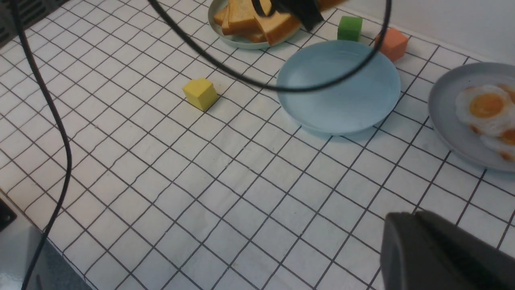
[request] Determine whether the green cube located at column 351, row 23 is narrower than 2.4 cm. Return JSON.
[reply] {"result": false}
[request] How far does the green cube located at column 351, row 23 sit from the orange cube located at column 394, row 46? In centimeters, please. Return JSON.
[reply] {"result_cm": 8.5}
